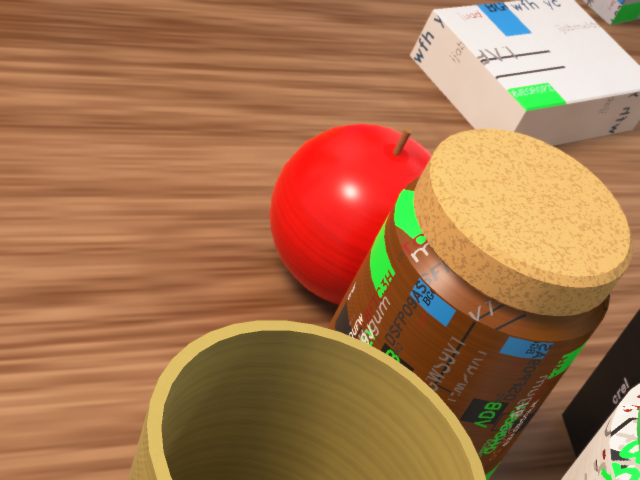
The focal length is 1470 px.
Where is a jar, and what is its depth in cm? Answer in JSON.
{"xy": [491, 278], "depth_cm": 37.5}
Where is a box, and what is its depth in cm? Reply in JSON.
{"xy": [531, 69], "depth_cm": 63.0}
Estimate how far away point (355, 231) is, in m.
0.480
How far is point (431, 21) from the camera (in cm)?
63.9
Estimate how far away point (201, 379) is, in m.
0.327
